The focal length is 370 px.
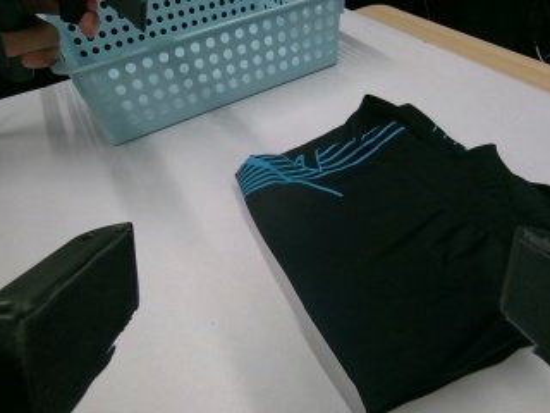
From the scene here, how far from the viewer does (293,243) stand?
0.239 meters

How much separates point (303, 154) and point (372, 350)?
0.169 meters

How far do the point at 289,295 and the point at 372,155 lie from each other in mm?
129

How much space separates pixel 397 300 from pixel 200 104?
0.912 ft

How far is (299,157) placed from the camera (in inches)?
11.83

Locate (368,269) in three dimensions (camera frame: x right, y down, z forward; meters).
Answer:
(0.054, 0.036, 0.216)

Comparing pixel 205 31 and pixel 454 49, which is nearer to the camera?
pixel 205 31

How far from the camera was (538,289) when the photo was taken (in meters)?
0.078

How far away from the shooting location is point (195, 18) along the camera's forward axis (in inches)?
19.78

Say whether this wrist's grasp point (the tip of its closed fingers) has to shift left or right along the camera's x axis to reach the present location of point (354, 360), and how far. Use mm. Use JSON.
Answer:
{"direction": "right", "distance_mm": 28}

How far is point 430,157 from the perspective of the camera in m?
0.271

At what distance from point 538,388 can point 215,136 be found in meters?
0.305

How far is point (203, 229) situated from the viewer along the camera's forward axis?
0.280 m

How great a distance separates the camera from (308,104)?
38.6 centimetres

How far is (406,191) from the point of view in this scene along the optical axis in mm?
257

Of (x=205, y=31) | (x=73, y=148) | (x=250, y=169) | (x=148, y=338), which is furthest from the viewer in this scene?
(x=73, y=148)

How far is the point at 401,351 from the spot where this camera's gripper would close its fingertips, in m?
0.103

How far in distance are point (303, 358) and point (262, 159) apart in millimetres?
146

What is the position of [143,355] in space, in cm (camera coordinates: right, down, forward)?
(-7.6, 8.6, 21.5)

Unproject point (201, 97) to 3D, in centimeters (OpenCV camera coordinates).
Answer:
(-7.3, -11.0, 37.8)

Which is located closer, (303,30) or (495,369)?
(495,369)

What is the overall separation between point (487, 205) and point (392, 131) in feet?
0.297

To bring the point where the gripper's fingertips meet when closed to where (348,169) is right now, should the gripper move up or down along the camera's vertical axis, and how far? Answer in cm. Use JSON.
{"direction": "up", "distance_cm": 3.5}

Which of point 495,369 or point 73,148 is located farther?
point 73,148

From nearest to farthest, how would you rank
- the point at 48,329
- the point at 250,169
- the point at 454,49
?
the point at 48,329, the point at 250,169, the point at 454,49

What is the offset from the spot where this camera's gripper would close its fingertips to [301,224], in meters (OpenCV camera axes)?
(0.007, 0.006, 0.140)

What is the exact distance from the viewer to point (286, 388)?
194 mm
